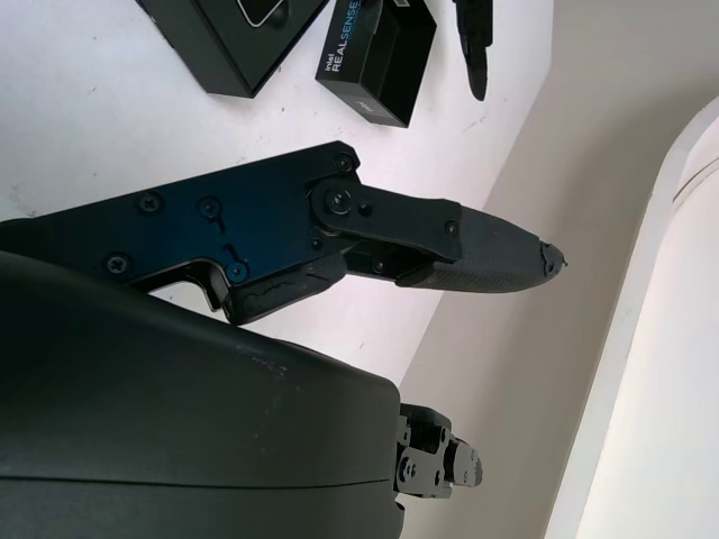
Give the 3D distance separating point (689, 235) and point (347, 219). Give it in centimeters. Format: JSON
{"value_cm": 99.6}
What depth would a depth sensor at the camera report for point (586, 358), in centimeters? Format: JSON
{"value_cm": 75.4}
Estimate how far from the lens point (417, 122) is. Give it in centimeters. Format: JSON
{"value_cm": 47.1}
distance camera point (85, 85)
Give it in centimeters. Format: JSON
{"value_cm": 20.2}
How far is it from point (555, 219) over to point (417, 122), in centimeters? Format: JSON
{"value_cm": 51.8}
How much larger is the depth of point (214, 55) than that of point (347, 219), in centimeters? Format: JSON
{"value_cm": 13.2}
What's the distance to point (555, 219) from the camera position, in centimeters? Format: JSON
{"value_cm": 87.5}
